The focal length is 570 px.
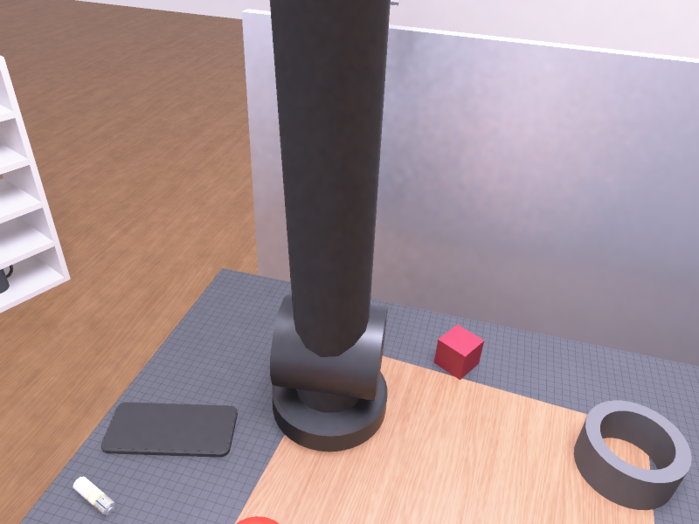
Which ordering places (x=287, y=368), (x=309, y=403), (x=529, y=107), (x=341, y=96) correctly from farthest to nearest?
(x=529, y=107), (x=309, y=403), (x=287, y=368), (x=341, y=96)

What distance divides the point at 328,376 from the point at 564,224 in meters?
0.490

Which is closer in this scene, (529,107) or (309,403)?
(309,403)

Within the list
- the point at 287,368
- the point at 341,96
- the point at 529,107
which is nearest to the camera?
the point at 341,96

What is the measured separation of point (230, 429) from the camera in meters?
0.651

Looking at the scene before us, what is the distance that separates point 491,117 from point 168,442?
23.74 inches

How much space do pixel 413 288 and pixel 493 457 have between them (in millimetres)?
424

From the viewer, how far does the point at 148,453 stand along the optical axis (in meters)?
0.625

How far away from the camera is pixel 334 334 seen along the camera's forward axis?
559 mm

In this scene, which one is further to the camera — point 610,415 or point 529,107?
point 529,107

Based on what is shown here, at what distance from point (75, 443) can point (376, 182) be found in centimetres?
126.3

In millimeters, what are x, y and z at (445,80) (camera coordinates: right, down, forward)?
(135, -256, 811)

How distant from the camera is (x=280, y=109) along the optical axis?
1.363 feet

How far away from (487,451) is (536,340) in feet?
0.714

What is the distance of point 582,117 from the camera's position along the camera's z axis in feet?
2.588

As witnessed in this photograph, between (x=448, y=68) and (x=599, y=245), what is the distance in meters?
0.359

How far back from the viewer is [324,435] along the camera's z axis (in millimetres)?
620

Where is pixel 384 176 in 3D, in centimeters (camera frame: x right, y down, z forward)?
(5.5, -13.7, 92.1)

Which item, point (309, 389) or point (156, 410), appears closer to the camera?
point (309, 389)

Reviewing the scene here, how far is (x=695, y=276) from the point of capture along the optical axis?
0.873 m

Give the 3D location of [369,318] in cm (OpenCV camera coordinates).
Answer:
(2.1, 5.9, 59.9)

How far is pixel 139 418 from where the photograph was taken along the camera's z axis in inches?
25.87

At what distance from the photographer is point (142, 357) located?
1.640m
